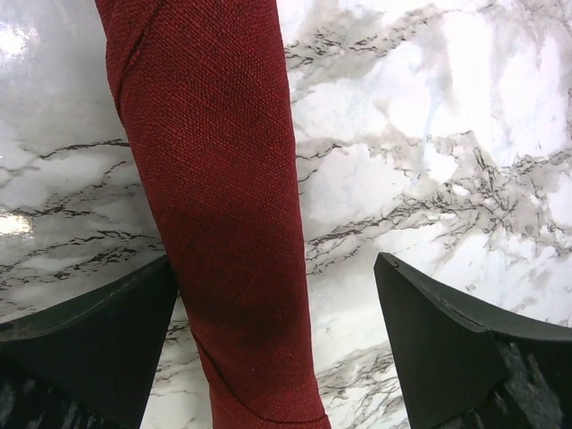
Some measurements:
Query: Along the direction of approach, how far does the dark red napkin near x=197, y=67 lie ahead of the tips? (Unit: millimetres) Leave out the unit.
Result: 8
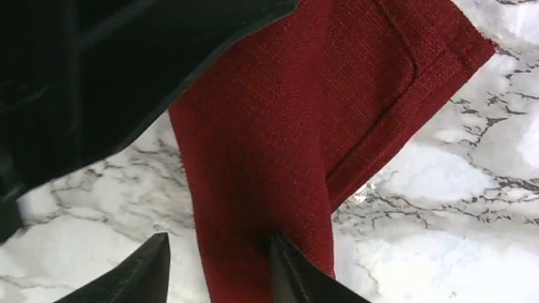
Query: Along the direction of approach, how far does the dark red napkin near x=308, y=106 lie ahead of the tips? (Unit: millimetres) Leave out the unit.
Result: 34
